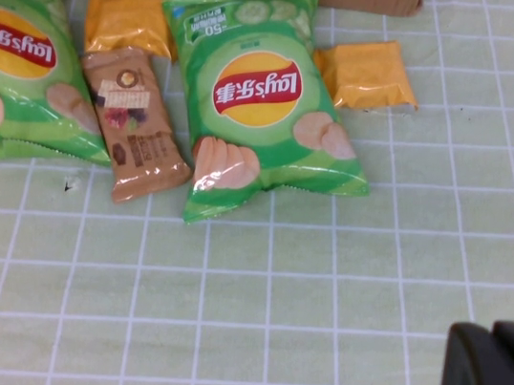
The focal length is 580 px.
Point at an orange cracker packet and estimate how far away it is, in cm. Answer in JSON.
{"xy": [365, 73], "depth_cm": 47.6}
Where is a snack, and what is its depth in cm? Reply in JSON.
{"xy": [267, 130], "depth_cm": 41.9}
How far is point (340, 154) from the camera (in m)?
0.422
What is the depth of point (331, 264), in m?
0.428
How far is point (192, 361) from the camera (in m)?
0.395
